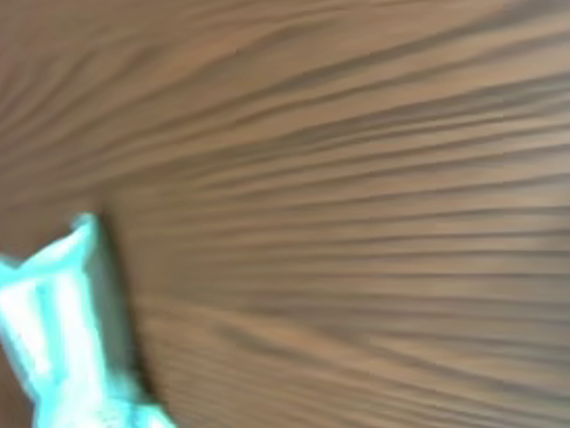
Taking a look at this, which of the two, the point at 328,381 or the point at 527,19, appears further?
the point at 328,381

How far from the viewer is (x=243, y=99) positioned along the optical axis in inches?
11.36

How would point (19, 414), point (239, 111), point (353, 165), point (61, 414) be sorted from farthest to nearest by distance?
point (19, 414)
point (61, 414)
point (239, 111)
point (353, 165)

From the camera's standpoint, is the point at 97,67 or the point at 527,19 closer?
the point at 527,19

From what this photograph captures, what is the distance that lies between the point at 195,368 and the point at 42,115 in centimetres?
16.0

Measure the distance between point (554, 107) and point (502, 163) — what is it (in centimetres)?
2.5

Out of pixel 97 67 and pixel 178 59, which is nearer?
pixel 178 59

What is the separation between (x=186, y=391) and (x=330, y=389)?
0.09m

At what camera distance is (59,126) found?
370 millimetres

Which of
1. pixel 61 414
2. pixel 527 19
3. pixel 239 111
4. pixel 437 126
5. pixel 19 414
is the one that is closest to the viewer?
pixel 527 19

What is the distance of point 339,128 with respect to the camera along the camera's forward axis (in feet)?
0.85

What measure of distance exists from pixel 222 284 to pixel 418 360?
3.97 inches

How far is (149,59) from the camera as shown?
32.2 cm

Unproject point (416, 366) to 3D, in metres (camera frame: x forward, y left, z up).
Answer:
(0.248, -0.050, -0.057)

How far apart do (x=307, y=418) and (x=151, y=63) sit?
174 millimetres

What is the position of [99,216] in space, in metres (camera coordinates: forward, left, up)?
(0.358, 0.093, -0.001)

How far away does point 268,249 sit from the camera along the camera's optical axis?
0.945 feet

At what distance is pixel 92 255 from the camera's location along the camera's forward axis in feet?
1.12

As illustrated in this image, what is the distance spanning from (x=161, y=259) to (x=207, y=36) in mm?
106

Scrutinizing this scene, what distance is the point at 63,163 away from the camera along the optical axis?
14.66 inches

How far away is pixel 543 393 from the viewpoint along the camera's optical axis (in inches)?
8.54

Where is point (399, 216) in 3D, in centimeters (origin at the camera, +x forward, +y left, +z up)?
(24.5, -4.3, -0.1)

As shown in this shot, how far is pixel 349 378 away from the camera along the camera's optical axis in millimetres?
267
